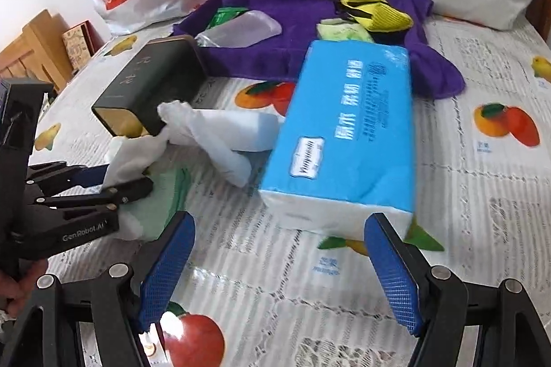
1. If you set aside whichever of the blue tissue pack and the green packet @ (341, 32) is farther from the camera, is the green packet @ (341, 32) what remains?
no
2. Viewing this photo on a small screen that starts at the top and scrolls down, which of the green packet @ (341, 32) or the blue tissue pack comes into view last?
the blue tissue pack
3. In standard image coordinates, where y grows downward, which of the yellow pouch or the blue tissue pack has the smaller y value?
the yellow pouch
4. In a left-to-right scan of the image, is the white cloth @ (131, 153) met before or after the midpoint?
before
